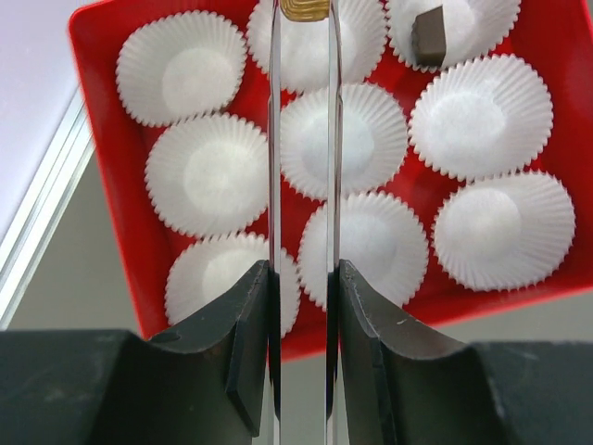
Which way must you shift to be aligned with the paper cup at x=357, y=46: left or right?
Right!
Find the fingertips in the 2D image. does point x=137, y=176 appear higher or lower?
In the 2D image, point x=137, y=176 appears higher than the fingertips.
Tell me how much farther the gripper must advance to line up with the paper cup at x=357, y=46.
It's 5.0in.
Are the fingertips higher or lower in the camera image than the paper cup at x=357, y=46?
In the camera image, the fingertips appear lower than the paper cup at x=357, y=46.
